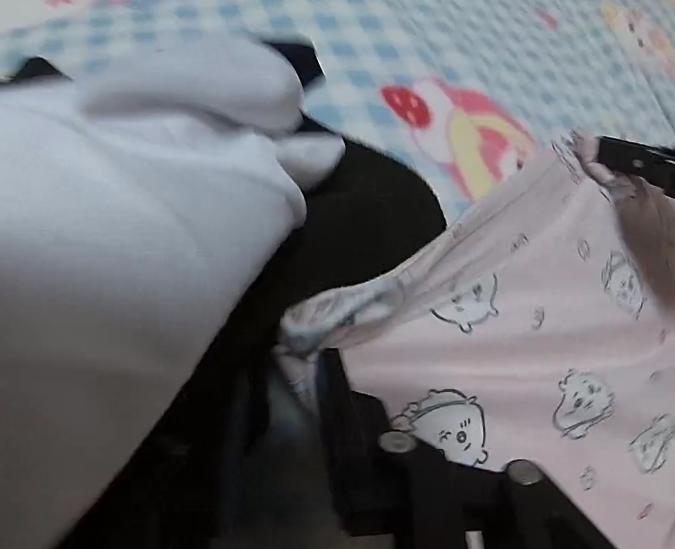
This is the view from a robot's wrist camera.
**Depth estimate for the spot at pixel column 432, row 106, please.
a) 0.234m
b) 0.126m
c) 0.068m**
a

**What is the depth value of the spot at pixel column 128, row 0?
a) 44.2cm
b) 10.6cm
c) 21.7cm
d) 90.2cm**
c

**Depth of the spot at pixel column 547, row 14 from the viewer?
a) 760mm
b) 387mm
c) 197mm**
b

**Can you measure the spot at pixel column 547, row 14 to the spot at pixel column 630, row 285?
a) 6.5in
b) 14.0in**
b

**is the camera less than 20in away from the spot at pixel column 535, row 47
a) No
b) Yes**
b

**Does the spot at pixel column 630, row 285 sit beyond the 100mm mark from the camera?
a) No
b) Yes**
b

